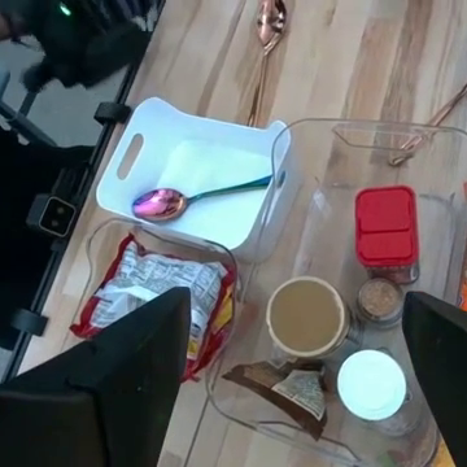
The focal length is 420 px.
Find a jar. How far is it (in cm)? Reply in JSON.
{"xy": [387, 248], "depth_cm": 33.3}
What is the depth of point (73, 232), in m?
0.57
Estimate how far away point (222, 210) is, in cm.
49.1
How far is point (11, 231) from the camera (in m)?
0.79
